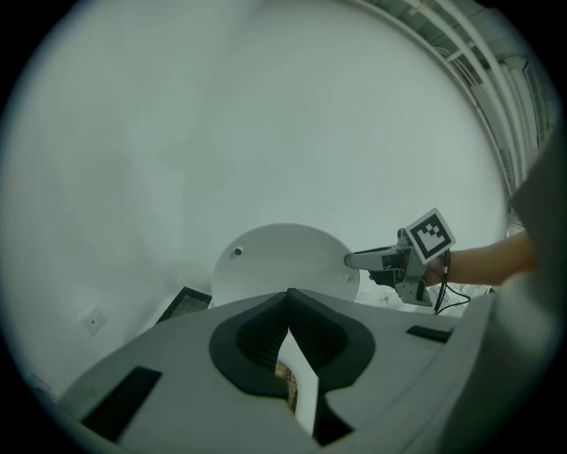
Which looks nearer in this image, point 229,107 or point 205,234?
point 229,107

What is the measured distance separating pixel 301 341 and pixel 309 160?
23.55 inches

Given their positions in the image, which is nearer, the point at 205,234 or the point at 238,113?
the point at 238,113

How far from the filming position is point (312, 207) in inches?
23.76

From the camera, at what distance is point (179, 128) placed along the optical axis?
399 millimetres

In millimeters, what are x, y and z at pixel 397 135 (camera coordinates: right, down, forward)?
(579, -465, 488)

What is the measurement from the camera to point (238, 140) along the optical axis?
51.0 cm

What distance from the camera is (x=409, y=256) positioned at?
0.561ft

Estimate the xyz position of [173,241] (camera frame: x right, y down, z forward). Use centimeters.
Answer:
(-57.0, 7.8, 58.7)

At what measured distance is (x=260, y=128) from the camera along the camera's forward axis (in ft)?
1.632

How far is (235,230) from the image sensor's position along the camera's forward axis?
63.2 cm

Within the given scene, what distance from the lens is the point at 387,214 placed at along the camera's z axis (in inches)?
24.08

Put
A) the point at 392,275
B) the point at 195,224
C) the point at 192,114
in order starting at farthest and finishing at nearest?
the point at 195,224 > the point at 192,114 > the point at 392,275

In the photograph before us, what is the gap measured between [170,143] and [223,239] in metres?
0.490

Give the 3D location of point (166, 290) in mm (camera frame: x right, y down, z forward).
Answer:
(-635, 348, 565)

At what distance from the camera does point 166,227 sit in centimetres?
51.2

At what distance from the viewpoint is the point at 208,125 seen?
0.479 meters

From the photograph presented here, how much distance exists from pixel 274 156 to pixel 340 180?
0.313 metres

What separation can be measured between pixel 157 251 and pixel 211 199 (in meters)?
0.352

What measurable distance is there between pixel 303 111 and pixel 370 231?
661mm

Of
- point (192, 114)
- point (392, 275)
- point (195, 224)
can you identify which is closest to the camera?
point (392, 275)

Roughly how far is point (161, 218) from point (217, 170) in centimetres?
32.6

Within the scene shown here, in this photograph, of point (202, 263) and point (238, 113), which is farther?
point (202, 263)
